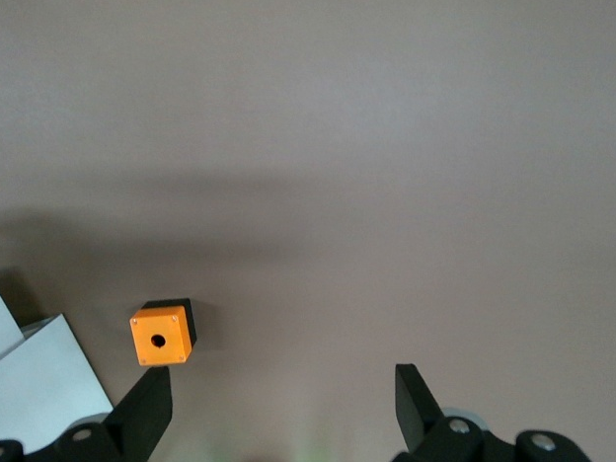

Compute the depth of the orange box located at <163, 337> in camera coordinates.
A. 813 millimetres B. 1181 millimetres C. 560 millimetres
C
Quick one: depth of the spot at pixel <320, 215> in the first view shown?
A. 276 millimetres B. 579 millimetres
B
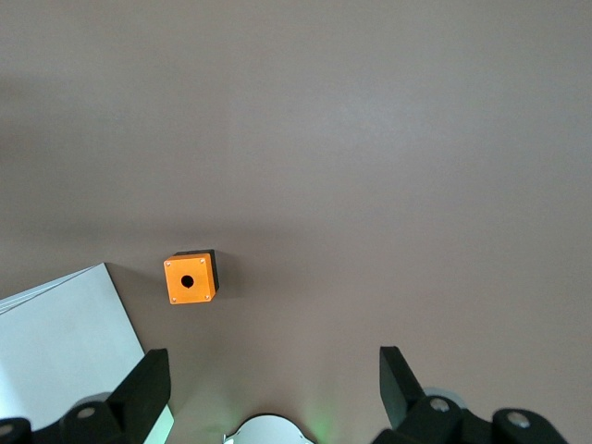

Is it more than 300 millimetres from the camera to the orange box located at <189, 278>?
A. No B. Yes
B
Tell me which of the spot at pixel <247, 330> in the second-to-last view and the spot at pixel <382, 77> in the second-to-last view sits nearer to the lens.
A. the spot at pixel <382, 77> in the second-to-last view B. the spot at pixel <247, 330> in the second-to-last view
A
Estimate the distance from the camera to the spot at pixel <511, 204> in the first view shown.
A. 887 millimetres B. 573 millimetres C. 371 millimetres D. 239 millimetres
B
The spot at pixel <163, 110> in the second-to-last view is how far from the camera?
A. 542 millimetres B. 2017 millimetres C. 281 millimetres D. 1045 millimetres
A
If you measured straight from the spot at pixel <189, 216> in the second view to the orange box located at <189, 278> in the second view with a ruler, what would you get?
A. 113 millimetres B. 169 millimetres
A
